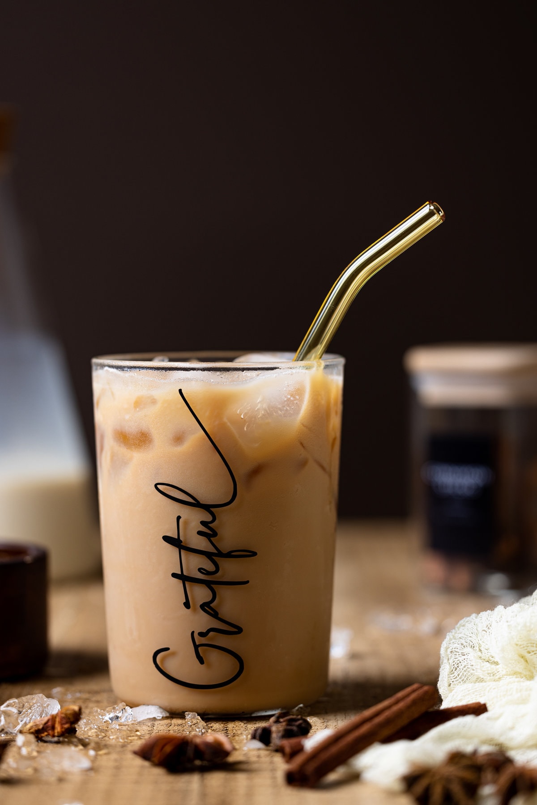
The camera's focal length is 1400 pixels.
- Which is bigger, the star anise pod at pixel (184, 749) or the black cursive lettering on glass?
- Looks like the black cursive lettering on glass.
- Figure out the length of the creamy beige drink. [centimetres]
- around 11.1 cm
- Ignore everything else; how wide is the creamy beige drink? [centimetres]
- Just about 7.4 cm.
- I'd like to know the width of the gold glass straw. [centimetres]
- Around 0.8 cm across.
